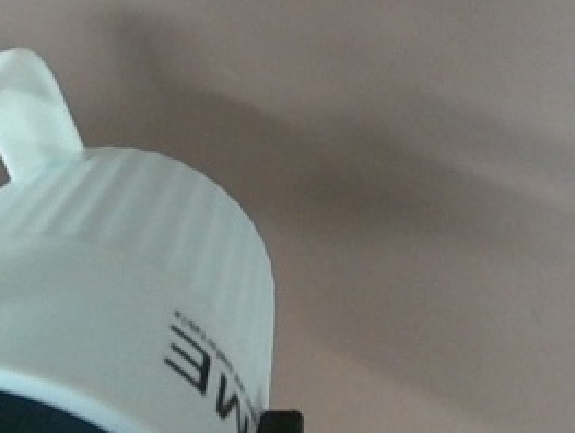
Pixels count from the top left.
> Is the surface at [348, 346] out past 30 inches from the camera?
No
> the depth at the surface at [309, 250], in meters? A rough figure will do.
0.28 meters
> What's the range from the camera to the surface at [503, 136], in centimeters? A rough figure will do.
25 centimeters
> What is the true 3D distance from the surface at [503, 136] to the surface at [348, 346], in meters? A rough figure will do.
0.09 meters
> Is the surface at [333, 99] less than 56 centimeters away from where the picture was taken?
Yes
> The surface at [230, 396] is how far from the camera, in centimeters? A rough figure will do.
14 centimeters
